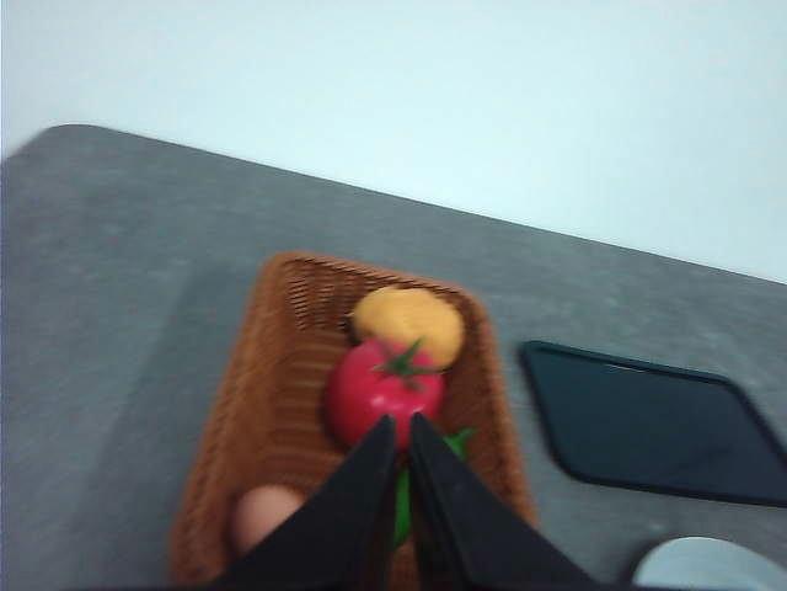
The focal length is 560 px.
Counting objects from the left edge of the photo, would the green vegetable at <465, 434> be counted before the egg at <266, 505>? Return JSON.
Answer: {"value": "no"}
Suppose the egg at <266, 505> gets bumped leftward in the photo. Does that move it toward the centre? Return JSON.
Answer: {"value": "no"}
